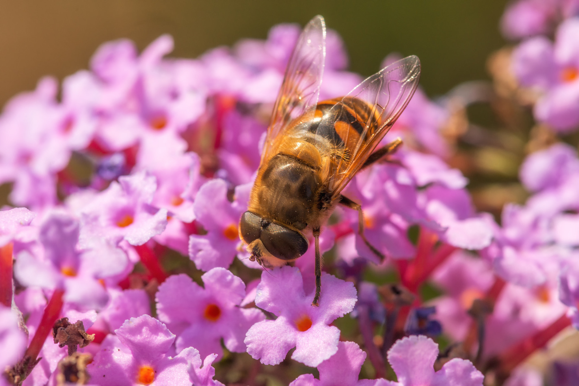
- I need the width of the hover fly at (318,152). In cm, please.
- 0.5 centimeters.
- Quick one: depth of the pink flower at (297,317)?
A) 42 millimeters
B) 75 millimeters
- A) 42 millimeters
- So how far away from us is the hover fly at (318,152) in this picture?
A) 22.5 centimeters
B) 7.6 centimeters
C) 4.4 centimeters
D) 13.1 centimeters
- C) 4.4 centimeters
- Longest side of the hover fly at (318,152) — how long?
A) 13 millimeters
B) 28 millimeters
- A) 13 millimeters
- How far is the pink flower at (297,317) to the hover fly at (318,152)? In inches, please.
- 0.3 inches.
